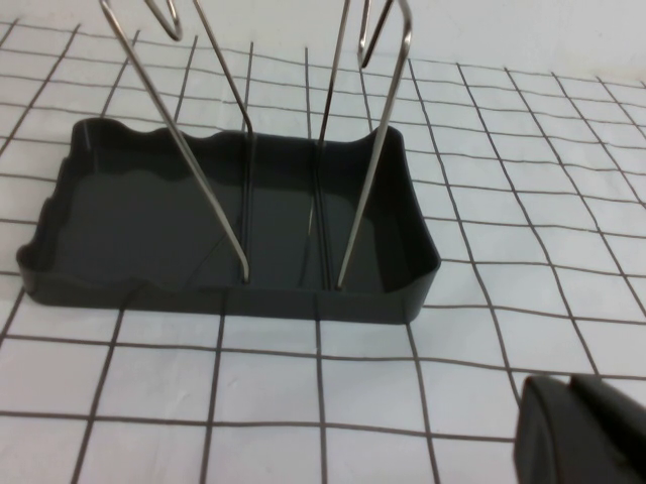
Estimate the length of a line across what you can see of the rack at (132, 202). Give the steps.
Actual span: about 21.1 cm
Edge pixels: (65, 161), (405, 161)
Span in the image = 405 - 65 = 340 px
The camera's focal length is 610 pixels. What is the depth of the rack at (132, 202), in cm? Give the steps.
Depth = focal length * actual span / span in the image = 610 * 21.1 / 340 = 37.9 cm
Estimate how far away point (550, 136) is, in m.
0.514
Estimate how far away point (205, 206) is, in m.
0.374
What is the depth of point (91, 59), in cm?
48.3
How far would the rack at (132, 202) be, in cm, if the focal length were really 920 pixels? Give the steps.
Depth = focal length * actual span / span in the image = 920 * 21.1 / 340 = 57.1 cm
